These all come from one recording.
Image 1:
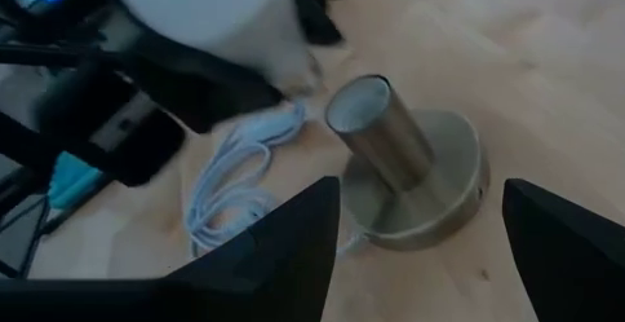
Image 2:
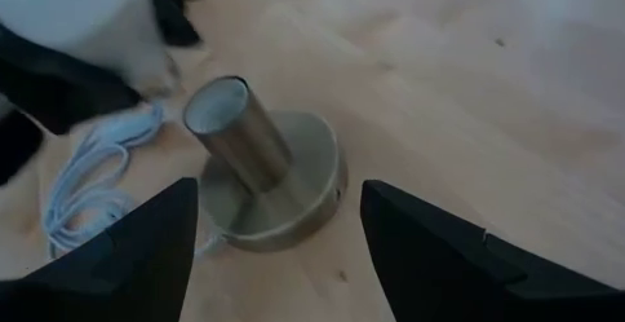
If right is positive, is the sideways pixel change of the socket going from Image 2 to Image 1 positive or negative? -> positive
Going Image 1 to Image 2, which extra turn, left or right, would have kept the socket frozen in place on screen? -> left
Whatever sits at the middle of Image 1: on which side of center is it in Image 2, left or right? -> left
